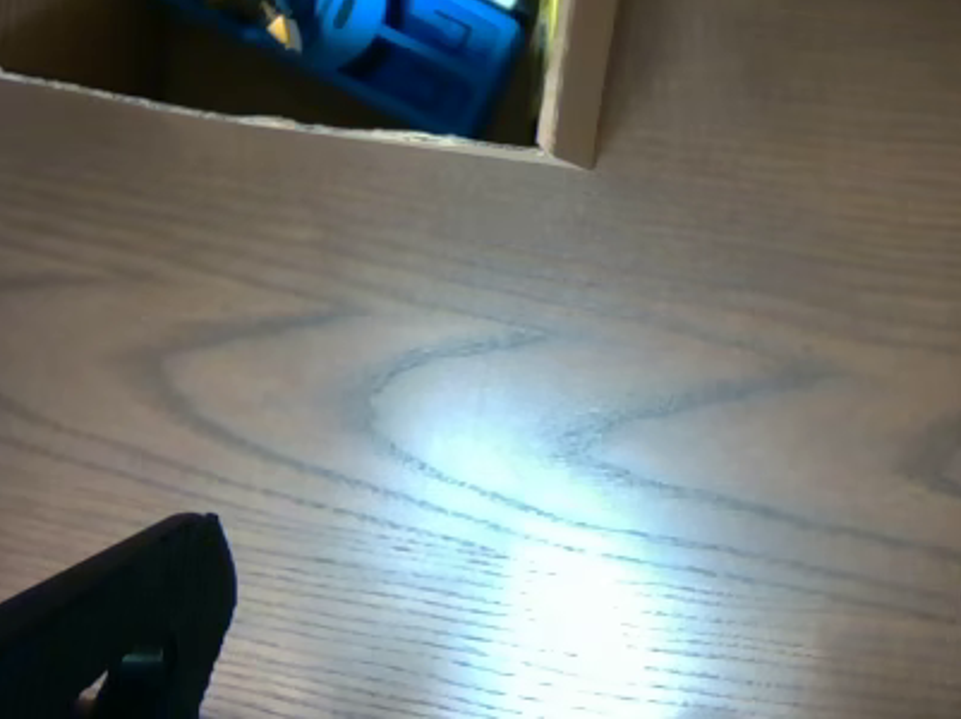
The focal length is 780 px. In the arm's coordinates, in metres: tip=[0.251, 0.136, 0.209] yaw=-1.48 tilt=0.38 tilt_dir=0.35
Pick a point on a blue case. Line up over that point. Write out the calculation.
Blue case: at (413, 44)
Spot straight below the gripper: (653, 338)
Gap right in the image ~ -0.089 m
Gap up in the image ~ 0.113 m
Image right, in the arm's axes = (cos(yaw), sin(yaw)) = (cos(-1.48), sin(-1.48)) = (0.091, -0.996)
Image up, in the arm's axes = (-sin(yaw), cos(yaw)) = (0.996, 0.091)
Move = gap right * image right + gap up * image up = -0.089 * (0.091, -0.996) + 0.113 * (0.996, 0.091) = (0.104, 0.099) m
Target = tip + move = (0.251, 0.136) + (0.104, 0.099) = (0.355, 0.235) m
Distance to move = sqrt(0.104**2 + 0.099**2) = 0.144 m
Lined up before moving (within 0.02 m)? 0.144 >= 0.02, so no
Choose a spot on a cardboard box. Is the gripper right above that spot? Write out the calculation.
Cardboard box: at (51, 13)
Spot straight below the gripper: (653, 338)
Gap right in the image ~ -0.204 m
Gap up in the image ~ 0.117 m
Image right, in the arm's axes = (cos(yaw), sin(yaw)) = (cos(-1.48), sin(-1.48)) = (0.091, -0.996)
Image up, in the arm's axes = (-sin(yaw), cos(yaw)) = (0.996, 0.091)
Move = gap right * image right + gap up * image up = -0.204 * (0.091, -0.996) + 0.117 * (0.996, 0.091) = (0.098, 0.214) m
Target = tip + move = (0.251, 0.136) + (0.098, 0.214) = (0.349, 0.350) m
Distance to move = sqrt(0.098**2 + 0.214**2) = 0.235 m
Lined up (within 0.02 m)? 0.235 >= 0.02, so no
